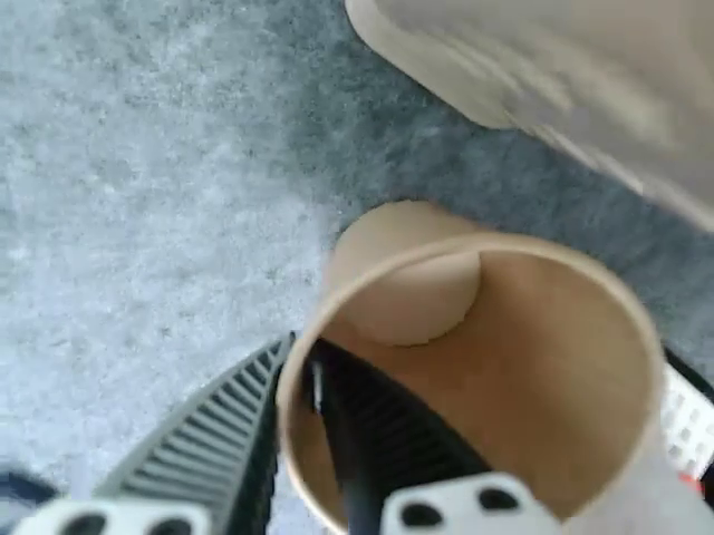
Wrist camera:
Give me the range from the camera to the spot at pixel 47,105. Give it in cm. roughly 15.2cm
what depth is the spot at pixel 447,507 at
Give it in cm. roughly 7.1cm
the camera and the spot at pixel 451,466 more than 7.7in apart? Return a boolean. false
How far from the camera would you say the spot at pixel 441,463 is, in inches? roughly 3.2in
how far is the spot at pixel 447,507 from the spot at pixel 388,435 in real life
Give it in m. roughly 0.020m
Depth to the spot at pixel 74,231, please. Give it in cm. roughly 17.0cm
